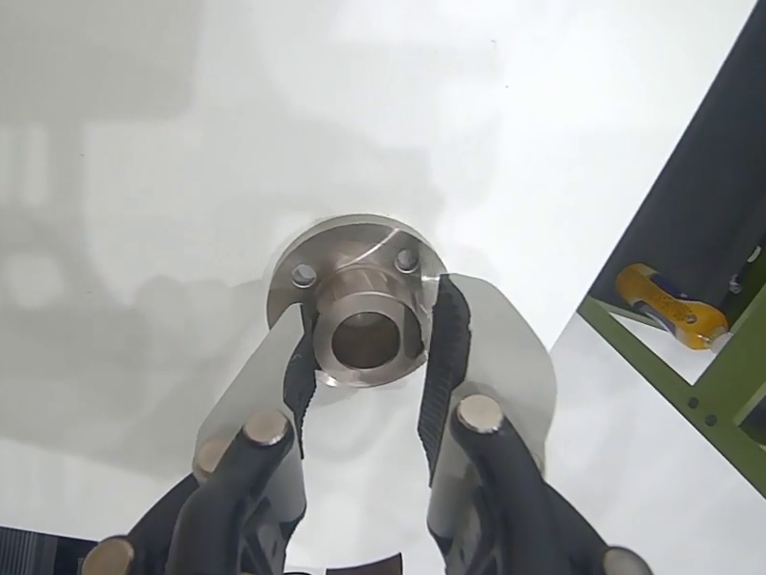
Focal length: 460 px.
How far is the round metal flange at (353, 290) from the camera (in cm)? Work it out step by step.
Actual size ≈ 4.8 cm
Edge pixels: (333, 384), (370, 215)
Apparent size = √((370 − 333)² + (384 − 215)²) = 173 px
Depth = focal length × actual size ÷ apparent size = 460 × 4.8 ÷ 173 = 12.8 cm
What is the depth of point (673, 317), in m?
0.641
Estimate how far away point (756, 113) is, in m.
0.606
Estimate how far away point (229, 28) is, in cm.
10.1
